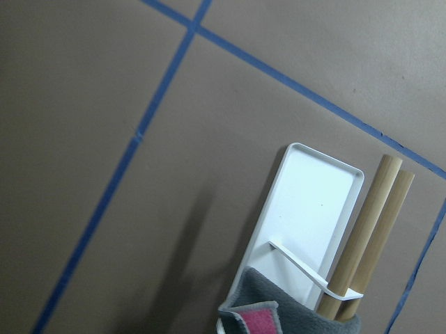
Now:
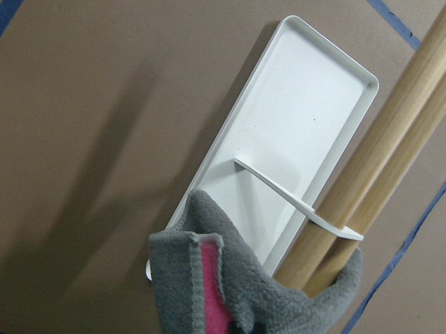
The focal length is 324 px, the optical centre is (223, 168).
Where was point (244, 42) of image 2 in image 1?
[266, 163]
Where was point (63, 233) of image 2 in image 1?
[160, 309]
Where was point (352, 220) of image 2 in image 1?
[353, 284]
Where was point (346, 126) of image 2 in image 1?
[345, 205]
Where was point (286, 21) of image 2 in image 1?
[292, 146]
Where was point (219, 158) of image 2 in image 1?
[258, 242]
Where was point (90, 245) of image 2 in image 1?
[178, 315]
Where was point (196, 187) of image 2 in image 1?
[247, 264]
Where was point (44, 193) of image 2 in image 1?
[147, 283]
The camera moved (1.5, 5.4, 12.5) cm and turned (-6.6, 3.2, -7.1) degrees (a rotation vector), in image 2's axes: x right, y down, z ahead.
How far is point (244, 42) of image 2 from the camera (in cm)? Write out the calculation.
Same point in image 1: (266, 163)
Lens distortion: small
With the camera's turn undone = (266, 163) rotated by (6.6, -3.2, 7.1) degrees = (251, 130)
Parallax in y = 130 - 42 = 88 px
Pixels from centre = 130 - 168 = -38 px
Depth = (focal length * move down - pixels from centre * move ahead) / parallax = (324 * 5.4 - (-38) * 12.5) / 88 = (1749.6 - (-475)) / 88 = 2224.6 / 88 = 25.3 cm
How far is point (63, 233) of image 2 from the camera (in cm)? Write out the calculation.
Same point in image 1: (160, 309)
Lens distortion: small
With the camera's turn undone = (160, 309) rotated by (6.6, -3.2, 7.1) degrees = (130, 259)
Parallax in x = 130 - 63 = 67 px
Pixels from centre = 130 - 223 = -93 px
Depth = (focal length * move right - pixels from centre * move ahead) / parallax = (324 * 1.5 - (-93) * 12.5) / 67 = (486 - (-1162.5)) / 67 = 1648.5 / 67 = 24.6 cm
